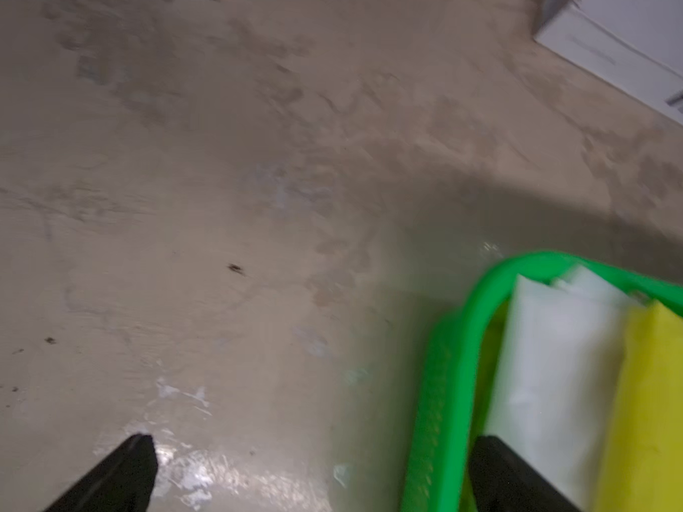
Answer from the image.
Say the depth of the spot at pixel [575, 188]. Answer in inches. 12.9 in
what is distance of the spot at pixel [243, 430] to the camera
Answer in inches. 9.5 in
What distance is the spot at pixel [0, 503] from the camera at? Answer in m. 0.202 m
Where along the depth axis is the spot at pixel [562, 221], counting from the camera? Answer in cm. 32.1 cm
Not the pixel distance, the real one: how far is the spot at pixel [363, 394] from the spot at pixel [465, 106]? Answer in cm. 25.0 cm
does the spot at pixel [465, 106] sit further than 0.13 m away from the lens Yes
